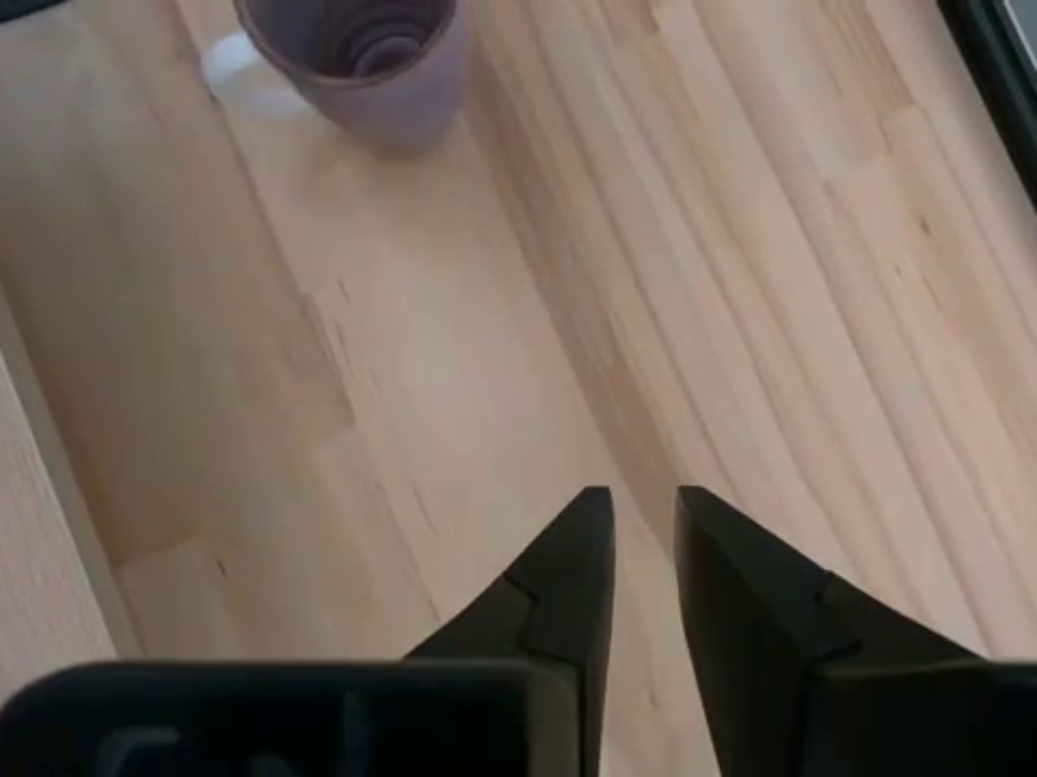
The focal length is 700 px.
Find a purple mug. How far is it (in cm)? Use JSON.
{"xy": [368, 55], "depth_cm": 34.7}
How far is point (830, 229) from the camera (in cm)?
38.0
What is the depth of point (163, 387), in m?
0.341
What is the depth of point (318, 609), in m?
0.339
